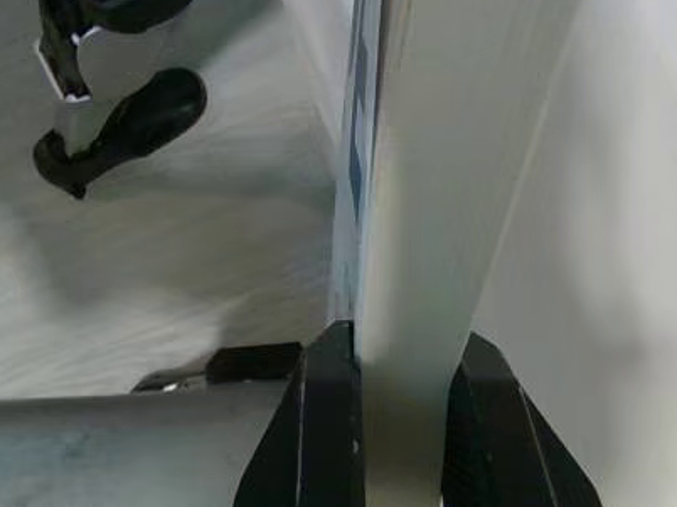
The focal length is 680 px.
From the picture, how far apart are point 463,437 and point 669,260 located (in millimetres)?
138

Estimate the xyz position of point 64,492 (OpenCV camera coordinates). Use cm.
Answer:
(-10.0, 8.7, 25.2)

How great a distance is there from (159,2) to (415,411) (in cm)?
38.9

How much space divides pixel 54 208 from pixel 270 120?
233 millimetres

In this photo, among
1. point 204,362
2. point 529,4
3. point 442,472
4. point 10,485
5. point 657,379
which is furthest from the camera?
point 204,362

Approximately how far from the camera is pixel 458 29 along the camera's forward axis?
0.212ft

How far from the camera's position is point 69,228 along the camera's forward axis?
68.4cm

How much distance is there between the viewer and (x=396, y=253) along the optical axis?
74 mm

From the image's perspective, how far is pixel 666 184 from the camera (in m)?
0.20

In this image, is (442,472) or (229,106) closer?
(442,472)

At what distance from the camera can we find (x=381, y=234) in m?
0.07

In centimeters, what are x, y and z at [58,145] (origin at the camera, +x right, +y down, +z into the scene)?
(-26.2, -10.0, 64.7)

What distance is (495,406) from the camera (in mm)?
78

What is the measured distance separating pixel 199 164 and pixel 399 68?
0.63 meters

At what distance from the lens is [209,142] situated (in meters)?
0.68

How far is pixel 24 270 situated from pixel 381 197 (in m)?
0.69

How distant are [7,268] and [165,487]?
498 millimetres

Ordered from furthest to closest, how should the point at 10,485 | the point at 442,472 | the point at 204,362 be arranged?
1. the point at 204,362
2. the point at 10,485
3. the point at 442,472

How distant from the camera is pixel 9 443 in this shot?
0.827 feet

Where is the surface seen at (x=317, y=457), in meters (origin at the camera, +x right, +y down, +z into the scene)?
(-0.002, 0.021, 0.071)

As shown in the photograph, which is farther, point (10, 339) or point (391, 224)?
point (10, 339)

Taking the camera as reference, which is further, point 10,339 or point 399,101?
point 10,339

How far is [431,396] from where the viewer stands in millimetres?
85
